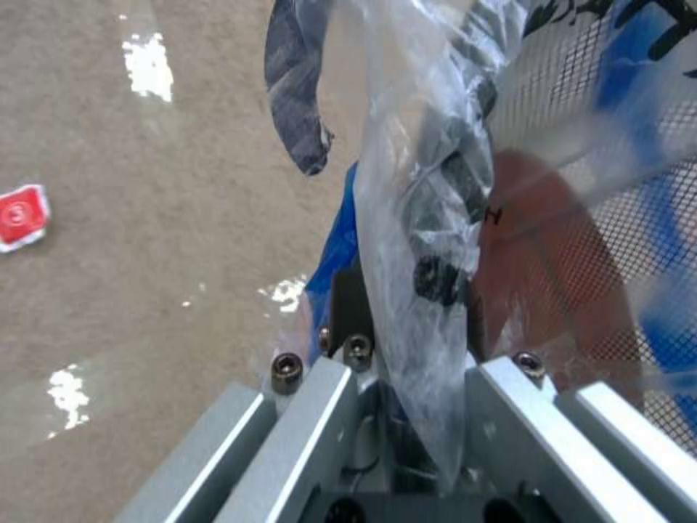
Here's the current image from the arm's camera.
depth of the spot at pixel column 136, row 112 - 0.405 m
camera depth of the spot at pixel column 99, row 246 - 0.360 m
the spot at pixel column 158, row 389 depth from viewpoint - 0.350 m
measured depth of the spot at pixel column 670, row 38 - 0.141 m
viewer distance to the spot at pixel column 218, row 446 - 0.069 m
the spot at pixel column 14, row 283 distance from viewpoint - 0.326 m
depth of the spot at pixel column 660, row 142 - 0.162 m
